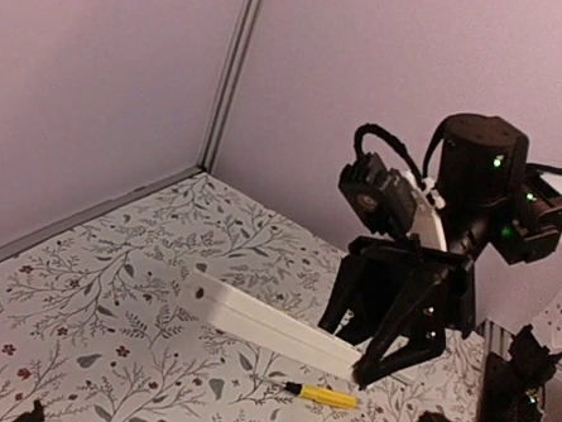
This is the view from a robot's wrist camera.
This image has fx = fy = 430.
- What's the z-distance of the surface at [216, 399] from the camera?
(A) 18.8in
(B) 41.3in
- (A) 18.8in
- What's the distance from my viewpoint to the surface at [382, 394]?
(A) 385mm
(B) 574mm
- (B) 574mm
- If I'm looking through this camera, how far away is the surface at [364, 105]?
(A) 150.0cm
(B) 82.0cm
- (B) 82.0cm
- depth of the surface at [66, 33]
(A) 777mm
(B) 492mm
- (B) 492mm
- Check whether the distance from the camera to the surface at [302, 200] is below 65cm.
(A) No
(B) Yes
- (A) No
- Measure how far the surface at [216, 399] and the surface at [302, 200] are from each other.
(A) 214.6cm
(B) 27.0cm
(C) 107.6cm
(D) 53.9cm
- (D) 53.9cm
